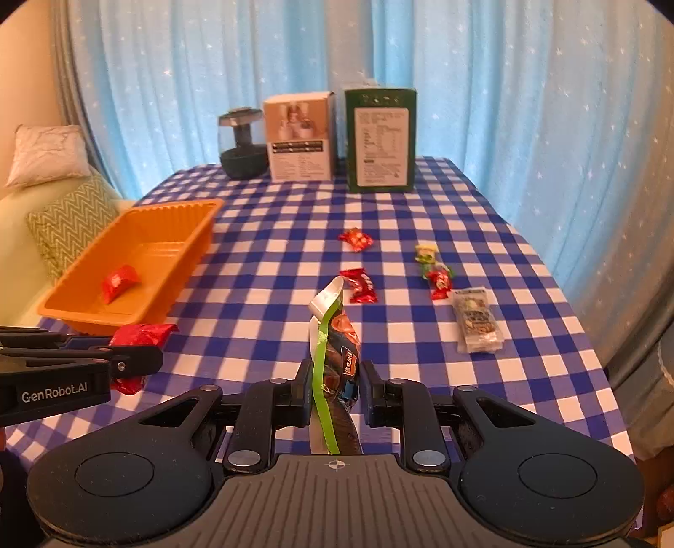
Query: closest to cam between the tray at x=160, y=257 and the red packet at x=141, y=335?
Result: the red packet
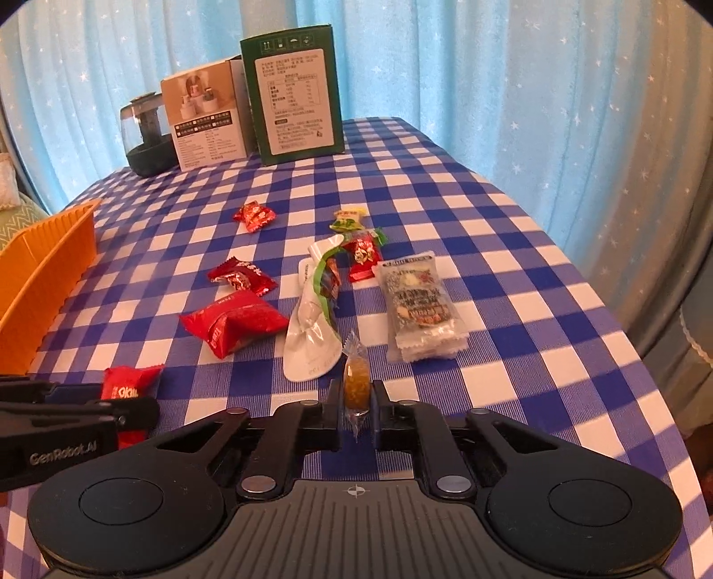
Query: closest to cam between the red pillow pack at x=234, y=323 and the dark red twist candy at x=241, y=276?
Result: the red pillow pack
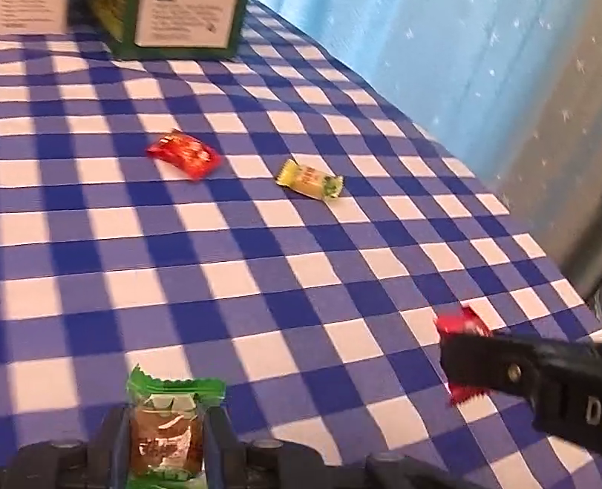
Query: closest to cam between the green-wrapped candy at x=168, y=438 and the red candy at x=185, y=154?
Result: the green-wrapped candy
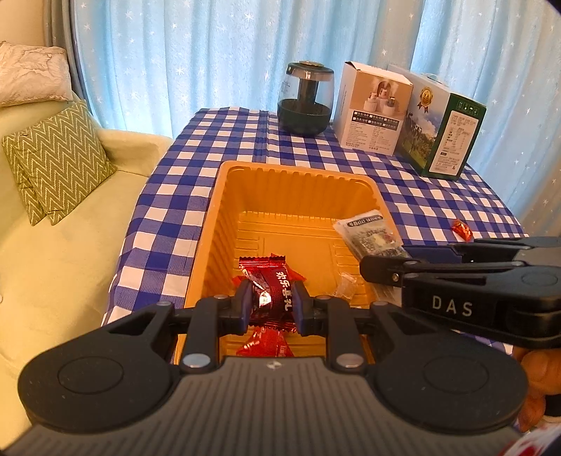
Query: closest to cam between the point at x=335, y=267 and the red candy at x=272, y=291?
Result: the red candy at x=272, y=291
